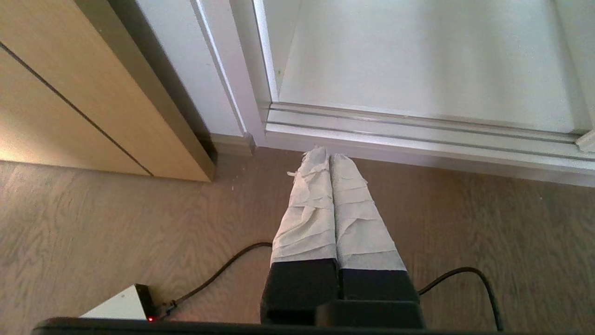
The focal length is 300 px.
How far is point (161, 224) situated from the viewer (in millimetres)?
748

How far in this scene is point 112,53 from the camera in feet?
1.27

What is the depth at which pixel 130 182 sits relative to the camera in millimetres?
802

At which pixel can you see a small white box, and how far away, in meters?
(123,304), 0.609 meters

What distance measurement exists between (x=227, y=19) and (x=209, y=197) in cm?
45.0

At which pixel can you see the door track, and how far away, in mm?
(418, 140), 764 mm

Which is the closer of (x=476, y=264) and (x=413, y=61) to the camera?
(x=476, y=264)

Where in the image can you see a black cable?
(223, 270)

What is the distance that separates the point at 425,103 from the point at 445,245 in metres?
0.36

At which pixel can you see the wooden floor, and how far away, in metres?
[93,232], 0.743 metres

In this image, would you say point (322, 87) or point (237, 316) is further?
point (322, 87)

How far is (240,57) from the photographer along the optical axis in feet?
1.76

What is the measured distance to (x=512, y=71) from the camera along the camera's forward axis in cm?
83.0

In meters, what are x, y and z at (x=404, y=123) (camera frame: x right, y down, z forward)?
(0.278, -0.119, 0.784)

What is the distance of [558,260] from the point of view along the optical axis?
2.270ft

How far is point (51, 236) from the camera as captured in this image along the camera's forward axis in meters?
0.74

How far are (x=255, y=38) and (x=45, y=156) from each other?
60.6cm

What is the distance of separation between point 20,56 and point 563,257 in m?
1.09

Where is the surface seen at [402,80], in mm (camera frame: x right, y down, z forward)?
(289, -245, 834)

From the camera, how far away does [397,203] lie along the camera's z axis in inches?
30.03
